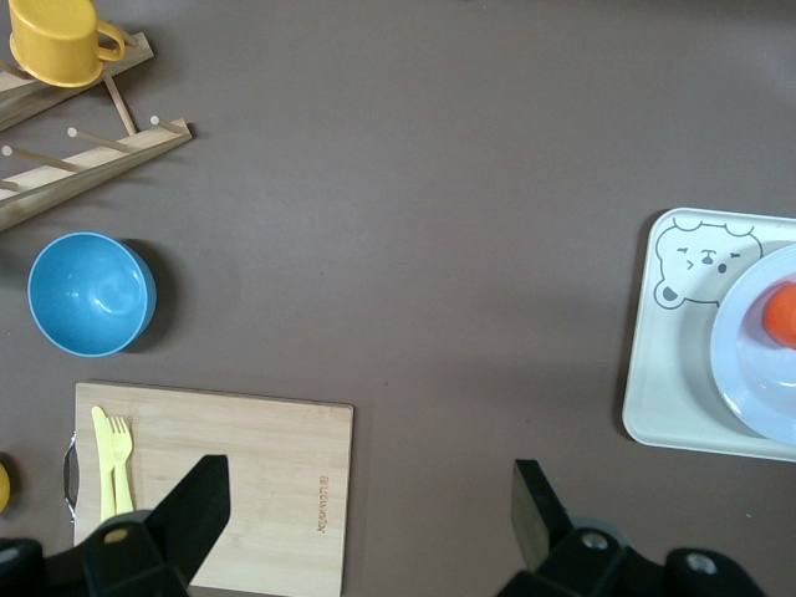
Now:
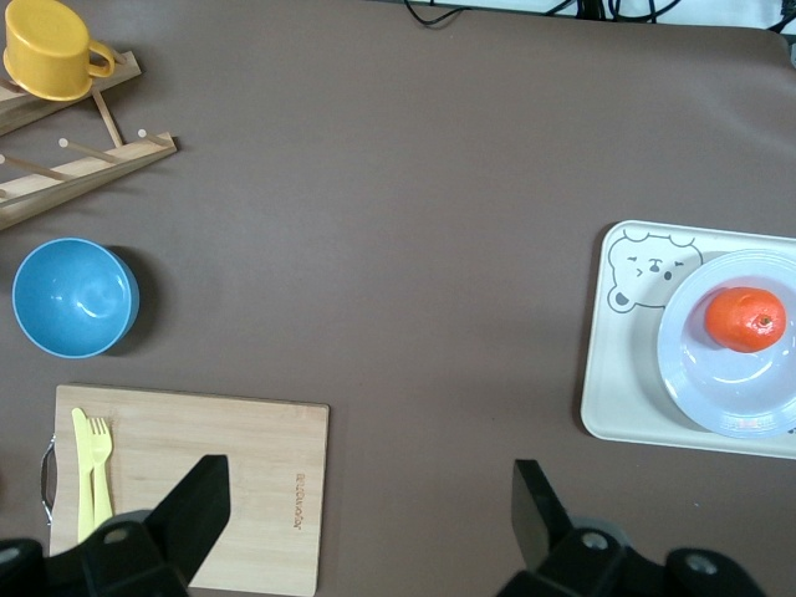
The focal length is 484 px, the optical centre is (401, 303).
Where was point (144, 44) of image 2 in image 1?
[157, 24]
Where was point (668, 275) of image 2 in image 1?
[723, 268]
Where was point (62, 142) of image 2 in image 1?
[71, 131]
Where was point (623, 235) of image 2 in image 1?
[673, 224]
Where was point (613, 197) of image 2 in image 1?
[663, 182]
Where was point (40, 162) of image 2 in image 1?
[51, 153]
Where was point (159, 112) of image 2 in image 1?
[174, 97]
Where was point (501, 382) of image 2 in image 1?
[537, 383]
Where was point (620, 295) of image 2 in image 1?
[667, 290]
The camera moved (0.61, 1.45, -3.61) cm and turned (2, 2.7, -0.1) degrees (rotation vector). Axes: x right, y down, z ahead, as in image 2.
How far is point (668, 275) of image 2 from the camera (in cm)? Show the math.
In image 1: (723, 268)
Lens distortion: small
Without the rotation = (723, 268) rotated by (-2, -2.7, 0.1) degrees = (691, 286)
Shift in x = 691 − 668 = 23 px
Pixels from centre = 691 − 401 = 290 px
Depth = (focal length × move right − pixels from centre × move ahead) / shift = (484 × 0.61 − 290 × (-3.61)) / 23 = (295.24 − (-1046.9)) / 23 = 1342.14 / 23 = 58.4 cm
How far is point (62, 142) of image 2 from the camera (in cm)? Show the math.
In image 1: (71, 131)
Lens distortion: small
Without the rotation = (71, 131) rotated by (-2, -2.7, 0.1) degrees = (41, 144)
Shift in x = 41 − 62 = -21 px
Pixels from centre = 41 − 401 = -360 px
Depth = (focal length × move right − pixels from centre × move ahead) / shift = (484 × 0.61 − (-360) × (-3.61)) / (-21) = (295.24 − 1299.6) / (-21) = -1004.36 / (-21) = 47.8 cm
